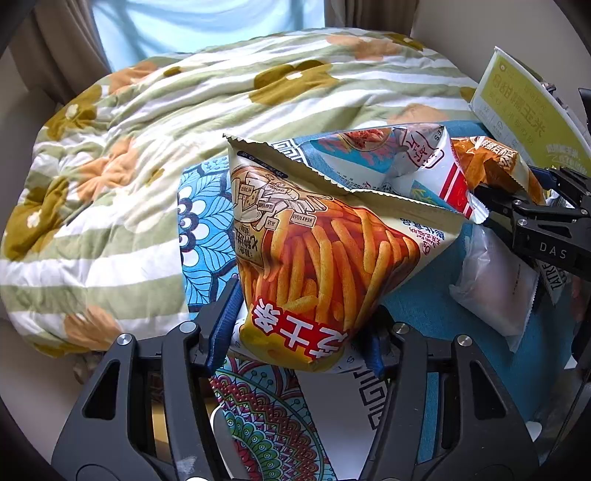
(1) Which one is farther, camera-wise: the point at (210, 130) or the point at (445, 291)?
Solution: The point at (210, 130) is deeper.
(2) How far away does the point at (473, 293) sit from the point where this was shot in centimetres?
Solution: Looks like 12.8 centimeters.
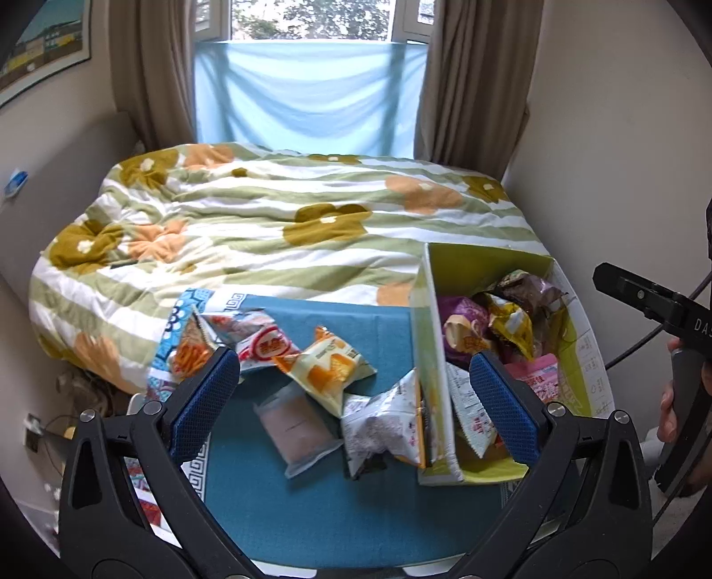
(3) Which one is farther, camera-wise: the point at (521, 193) or the point at (511, 411)?
Solution: The point at (521, 193) is deeper.
(4) How far away does the point at (256, 123) sit from the point where this was shot in centimetres?
Solution: Looks like 123.6 centimeters.
